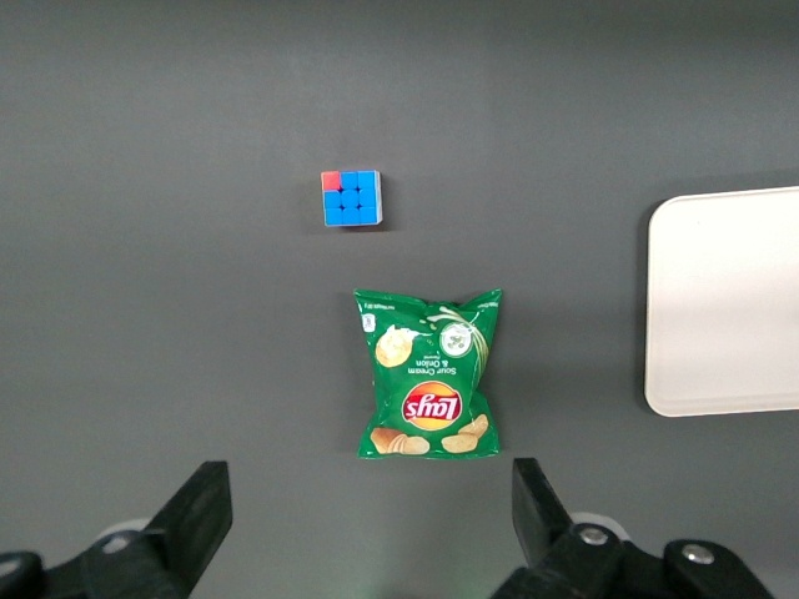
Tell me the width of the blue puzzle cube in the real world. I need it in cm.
5.9 centimeters
